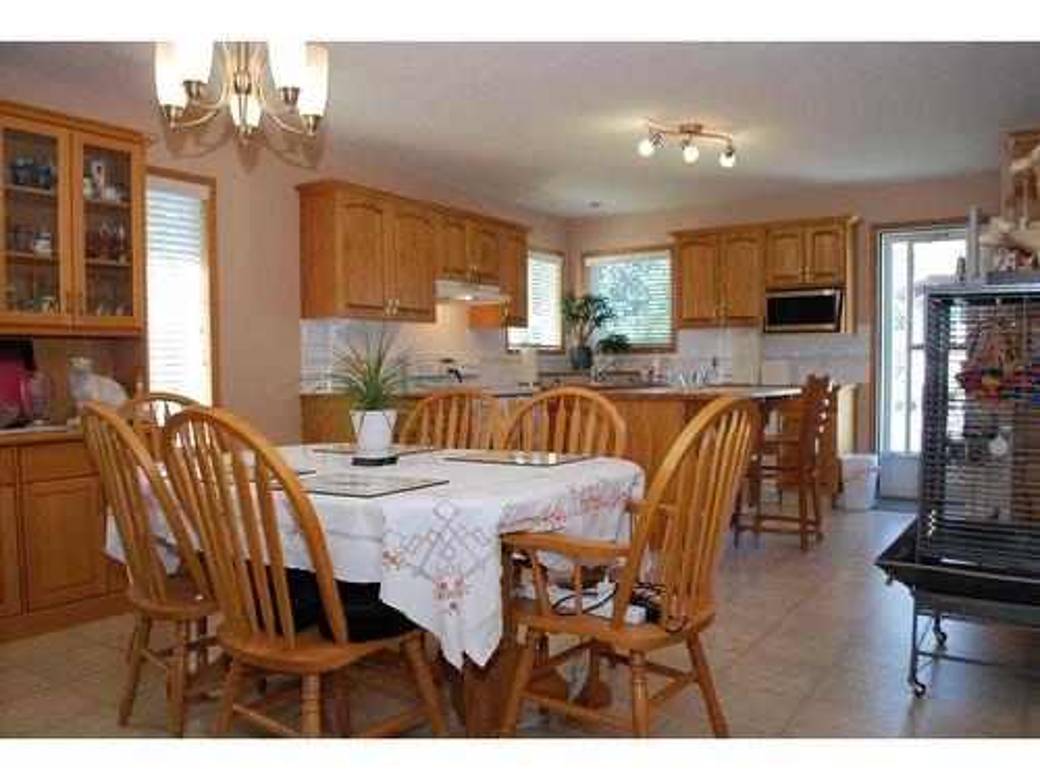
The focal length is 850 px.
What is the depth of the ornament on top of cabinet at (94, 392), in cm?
381.2
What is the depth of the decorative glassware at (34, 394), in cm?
369.3
